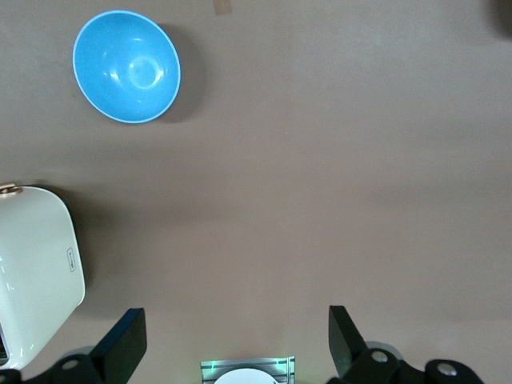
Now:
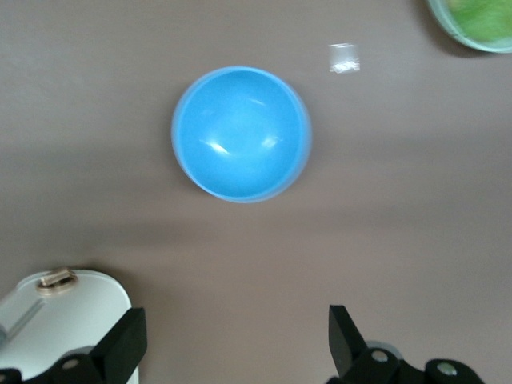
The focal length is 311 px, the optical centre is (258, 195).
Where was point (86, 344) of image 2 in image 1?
[17, 227]
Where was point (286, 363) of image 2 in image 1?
[204, 267]
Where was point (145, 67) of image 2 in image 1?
[53, 17]
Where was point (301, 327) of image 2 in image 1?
[212, 236]
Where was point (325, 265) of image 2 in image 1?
[225, 182]
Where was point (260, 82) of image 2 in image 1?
[136, 23]
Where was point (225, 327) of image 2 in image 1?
[149, 235]
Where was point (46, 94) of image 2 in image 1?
out of view
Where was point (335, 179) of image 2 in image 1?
[223, 107]
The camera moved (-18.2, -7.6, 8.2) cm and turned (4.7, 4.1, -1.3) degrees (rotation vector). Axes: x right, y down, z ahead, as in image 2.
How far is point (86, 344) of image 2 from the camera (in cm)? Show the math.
Same point in image 1: (17, 227)
Lens distortion: small
Corrected for the turn = (17, 227) rotated by (-4.7, -4.1, 1.3) degrees = (-25, 250)
Disparity in x = -25 - 86 = -111 px
Pixels from centre = -25 - 258 = -283 px
Depth = (focal length * move right - pixels from centre * move ahead) / disparity = (311 * (-18.2) - (-283) * 8.2) / (-111) = (-5660.2 - (-2320.6)) / (-111) = -3339.6 / (-111) = 30.1 cm
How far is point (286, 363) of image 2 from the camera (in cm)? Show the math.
Same point in image 1: (204, 267)
Lens distortion: small
Corrected for the turn = (204, 267) rotated by (-4.7, -4.1, 1.3) degrees = (177, 294)
Disparity in x = 177 - 286 = -109 px
Pixels from centre = 177 - 258 = -81 px
Depth = (focal length * move right - pixels from centre * move ahead) / disparity = (311 * (-18.2) - (-81) * 8.2) / (-109) = (-5660.2 - (-664.2)) / (-109) = -4996 / (-109) = 45.8 cm
